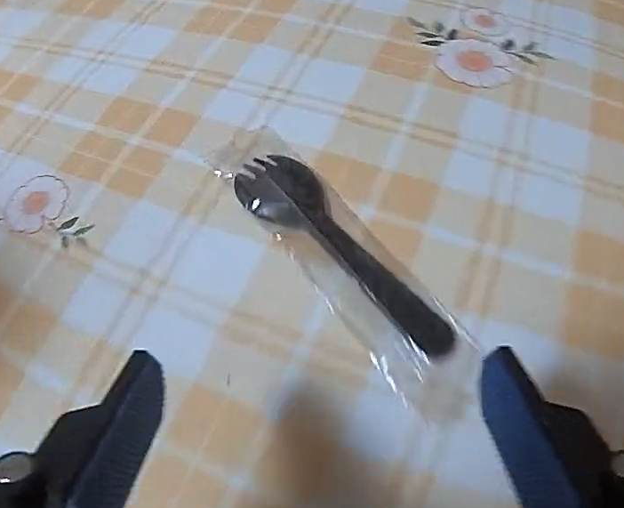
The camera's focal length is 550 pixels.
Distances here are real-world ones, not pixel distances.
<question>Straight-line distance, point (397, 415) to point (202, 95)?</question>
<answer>6.4 inches</answer>
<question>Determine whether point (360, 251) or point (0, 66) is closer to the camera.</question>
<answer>Point (360, 251)</answer>
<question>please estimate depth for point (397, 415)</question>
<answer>6.2 inches</answer>
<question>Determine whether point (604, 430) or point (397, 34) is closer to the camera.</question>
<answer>Point (604, 430)</answer>
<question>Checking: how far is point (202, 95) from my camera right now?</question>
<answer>9.4 inches</answer>
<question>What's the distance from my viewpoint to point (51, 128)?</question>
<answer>9.2 inches</answer>
